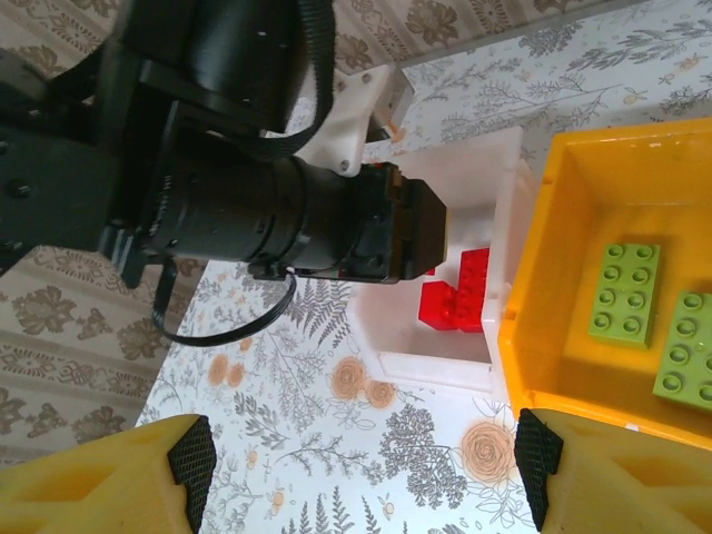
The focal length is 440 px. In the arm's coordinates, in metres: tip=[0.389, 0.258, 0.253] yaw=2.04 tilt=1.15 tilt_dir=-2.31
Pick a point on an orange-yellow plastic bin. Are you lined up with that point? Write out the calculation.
Orange-yellow plastic bin: at (532, 312)
Spot straight below the gripper: (615, 501)
Offset right in the image: about -0.001 m
Offset up in the image: about 0.095 m
Image right, in the arm's axes = (cos(yaw), sin(yaw)) = (cos(2.04), sin(2.04)) = (-0.452, 0.892)
Image up, in the arm's axes = (-sin(yaw), cos(yaw)) = (-0.892, -0.452)
Move = offset right * image right + offset up * image up = -0.001 * (-0.452, 0.892) + 0.095 * (-0.892, -0.452) = (-0.084, -0.044) m
Target = tip + move = (0.389, 0.258) + (-0.084, -0.044) = (0.305, 0.214) m
Length of the move = sqrt((-0.084)^2 + (-0.044)^2) = 0.095 m
Lined up (within 0.02 m)? 0.095 >= 0.02, so no
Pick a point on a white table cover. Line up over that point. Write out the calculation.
White table cover: at (334, 445)
Spot straight below the gripper: (615, 501)
Offset right in the image: about -0.213 m
Offset up in the image: about 0.059 m
Image right, in the arm's axes = (cos(yaw), sin(yaw)) = (cos(2.04), sin(2.04)) = (-0.452, 0.892)
Image up, in the arm's axes = (-sin(yaw), cos(yaw)) = (-0.892, -0.452)
Move = offset right * image right + offset up * image up = -0.213 * (-0.452, 0.892) + 0.059 * (-0.892, -0.452) = (0.044, -0.217) m
Target = tip + move = (0.389, 0.258) + (0.044, -0.217) = (0.433, 0.041) m
Length of the move = sqrt(0.044^2 + (-0.217)^2) = 0.221 m
Lined up before the move (within 0.02 m)? 0.221 >= 0.02, so no
